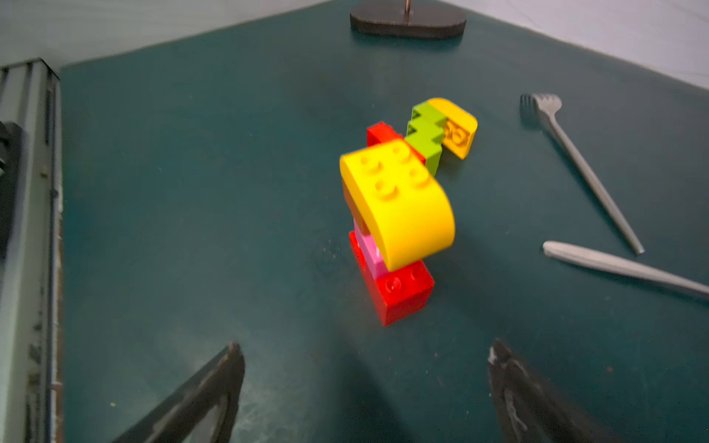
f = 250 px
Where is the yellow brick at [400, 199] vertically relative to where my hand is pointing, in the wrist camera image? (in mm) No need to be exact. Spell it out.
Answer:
Up by forty-four millimetres
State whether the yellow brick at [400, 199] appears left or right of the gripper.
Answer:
Right
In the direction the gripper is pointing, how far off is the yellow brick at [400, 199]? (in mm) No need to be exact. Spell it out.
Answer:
Forty-two millimetres
